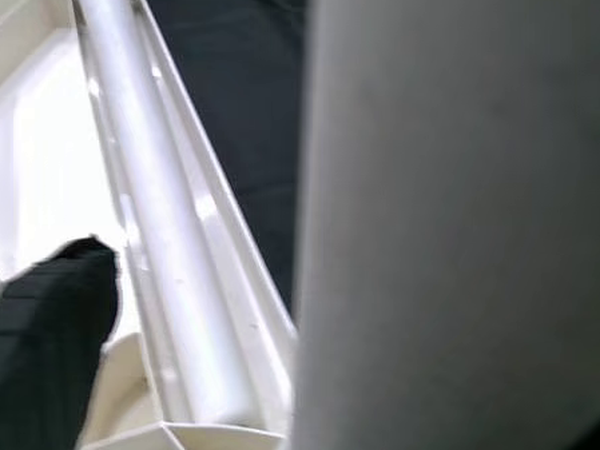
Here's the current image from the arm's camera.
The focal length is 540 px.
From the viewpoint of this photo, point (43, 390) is 0.07m away.
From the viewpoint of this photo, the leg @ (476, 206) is 0.05m away.
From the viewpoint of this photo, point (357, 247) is 0.05m away.
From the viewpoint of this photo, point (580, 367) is 0.05m away.
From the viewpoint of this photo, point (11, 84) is 0.33m away.
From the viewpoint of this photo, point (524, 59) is 0.04m away.
